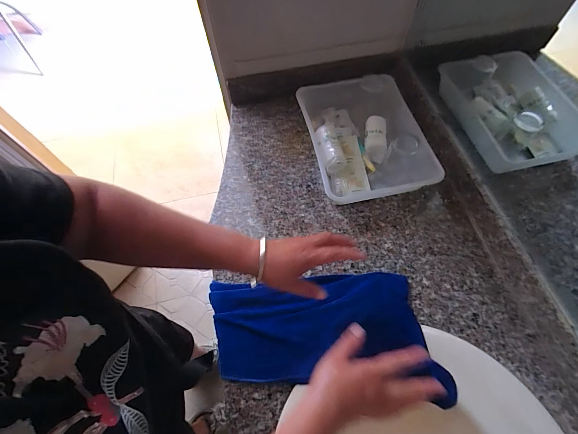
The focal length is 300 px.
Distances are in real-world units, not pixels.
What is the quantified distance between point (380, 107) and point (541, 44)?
0.505 meters

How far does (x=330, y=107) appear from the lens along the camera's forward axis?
715 mm

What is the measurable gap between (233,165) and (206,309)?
782 mm

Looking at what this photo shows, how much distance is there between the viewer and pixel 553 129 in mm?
651

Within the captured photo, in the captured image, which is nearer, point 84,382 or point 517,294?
point 84,382

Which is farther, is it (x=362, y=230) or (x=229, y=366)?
(x=362, y=230)

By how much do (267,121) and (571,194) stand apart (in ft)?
2.173

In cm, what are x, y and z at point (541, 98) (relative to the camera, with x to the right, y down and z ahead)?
(55.2, -26.0, 65.6)

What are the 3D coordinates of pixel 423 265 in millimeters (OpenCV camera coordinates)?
(250, 90, 556)

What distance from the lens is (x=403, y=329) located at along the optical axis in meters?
0.458

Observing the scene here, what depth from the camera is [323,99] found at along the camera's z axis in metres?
0.688

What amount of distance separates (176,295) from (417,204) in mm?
1032

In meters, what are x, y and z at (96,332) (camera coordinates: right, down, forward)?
(-0.162, 0.097, 0.252)

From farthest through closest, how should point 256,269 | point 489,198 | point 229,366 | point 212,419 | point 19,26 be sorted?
point 19,26 → point 212,419 → point 489,198 → point 229,366 → point 256,269

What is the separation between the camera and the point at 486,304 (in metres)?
0.520

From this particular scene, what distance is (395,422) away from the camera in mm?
566

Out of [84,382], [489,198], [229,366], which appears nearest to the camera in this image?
[84,382]

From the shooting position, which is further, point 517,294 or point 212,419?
point 212,419

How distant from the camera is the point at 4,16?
1.539m

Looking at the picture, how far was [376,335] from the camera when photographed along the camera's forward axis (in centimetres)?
45.9

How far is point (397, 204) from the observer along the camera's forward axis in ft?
2.018

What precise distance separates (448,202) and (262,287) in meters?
0.412

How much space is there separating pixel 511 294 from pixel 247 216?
1.647 feet
